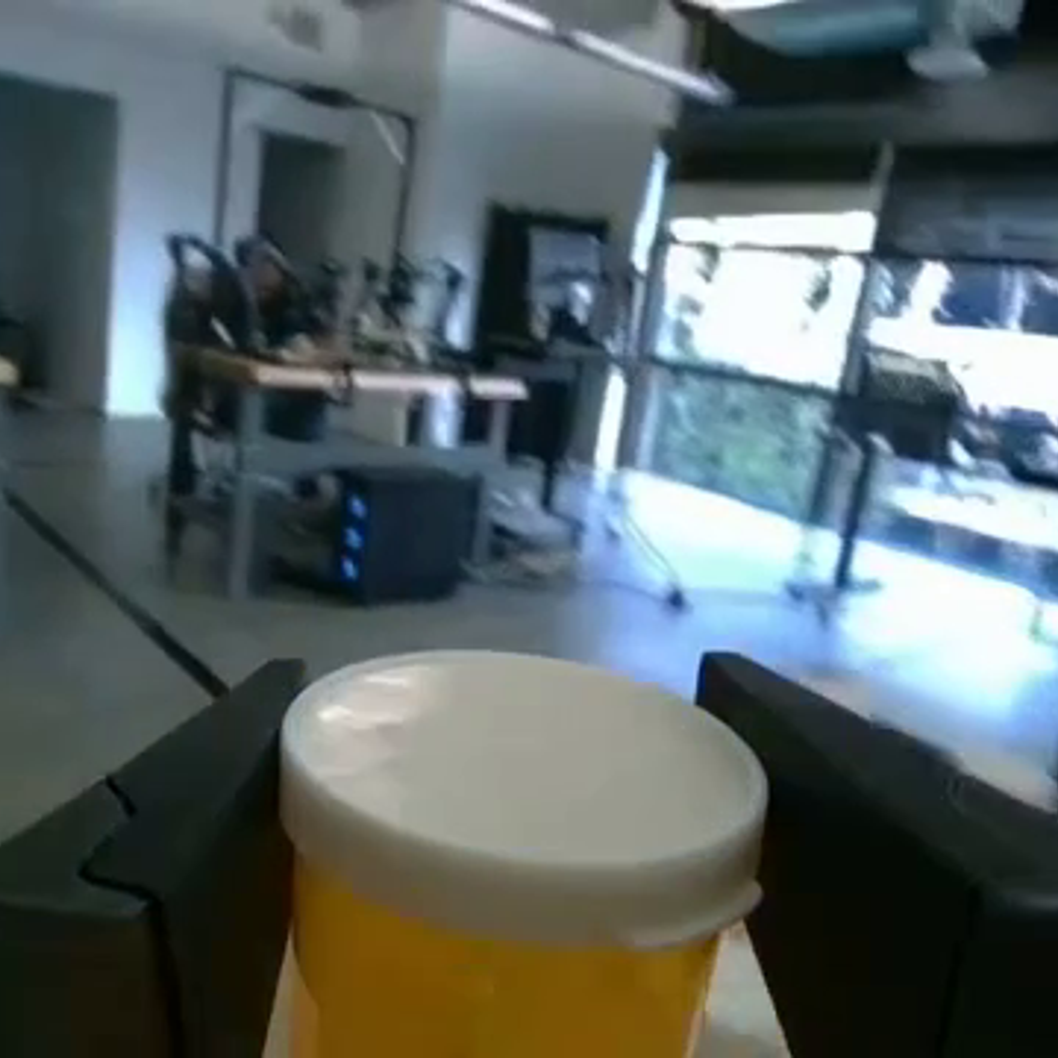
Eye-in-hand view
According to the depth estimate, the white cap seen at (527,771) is 8.0 centimetres from the camera.
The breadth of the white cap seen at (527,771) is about 3.9 centimetres.
